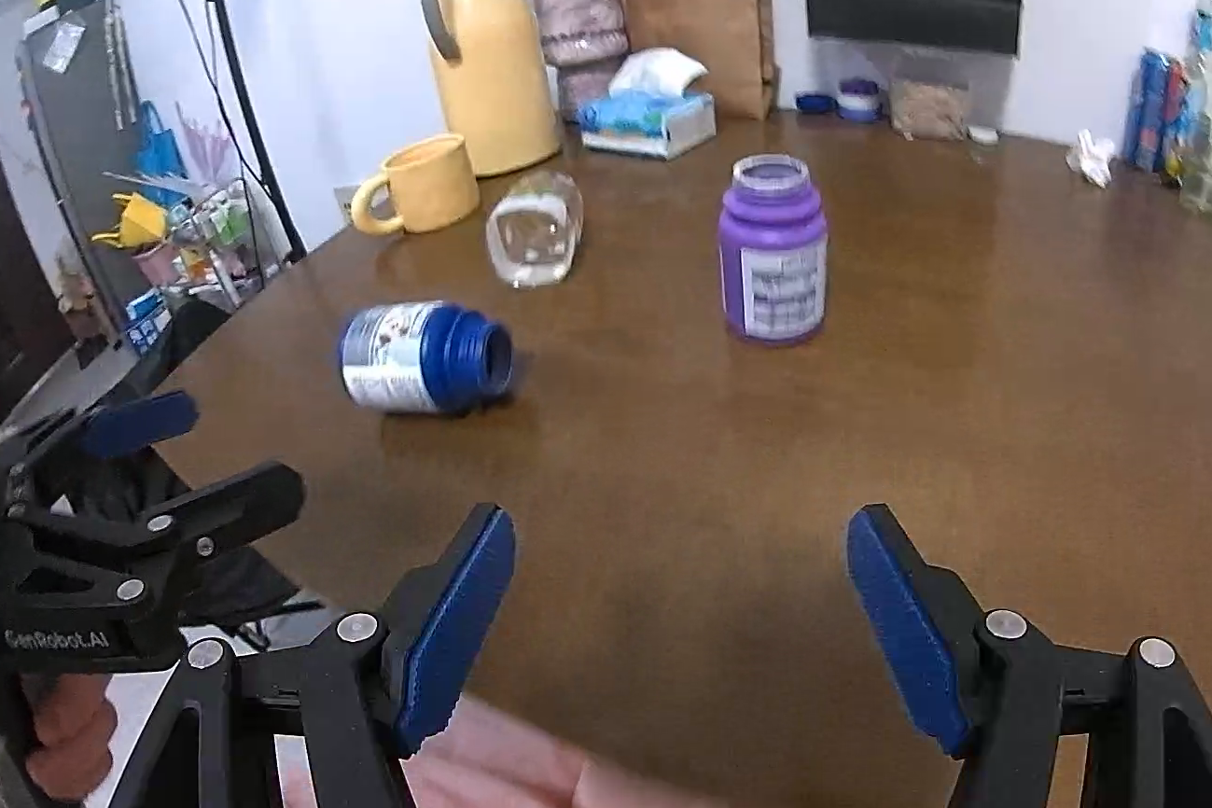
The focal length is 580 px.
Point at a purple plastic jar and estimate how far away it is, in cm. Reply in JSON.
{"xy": [772, 254], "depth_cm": 30.0}
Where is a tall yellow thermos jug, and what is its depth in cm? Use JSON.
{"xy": [490, 53], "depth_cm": 55.4}
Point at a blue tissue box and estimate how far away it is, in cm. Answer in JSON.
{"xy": [648, 123], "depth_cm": 59.0}
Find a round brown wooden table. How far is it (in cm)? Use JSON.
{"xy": [1017, 398], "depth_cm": 28.1}
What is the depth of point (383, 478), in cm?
28.6
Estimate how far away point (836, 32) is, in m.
0.567
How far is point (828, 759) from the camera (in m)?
0.160
